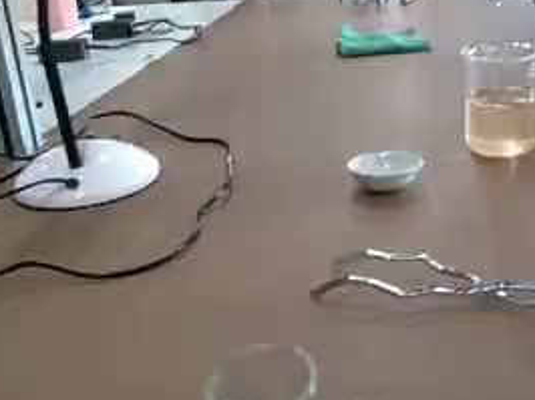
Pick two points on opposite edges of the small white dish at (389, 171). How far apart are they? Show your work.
True span ≈ 6.0 cm
Edge pixels: (350, 171), (419, 171)
Apparent span = 419 - 350 = 69 px
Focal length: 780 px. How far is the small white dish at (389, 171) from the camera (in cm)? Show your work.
Depth = focal length × true span / apparent span = 780 × 6.0 / 69 = 67.8 cm
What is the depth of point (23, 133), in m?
0.849
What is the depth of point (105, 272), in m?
0.588
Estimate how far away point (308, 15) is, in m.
1.618
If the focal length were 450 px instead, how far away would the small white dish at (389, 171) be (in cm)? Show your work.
Depth = focal length × true span / apparent span = 450 × 6.0 / 69 = 39.1 cm
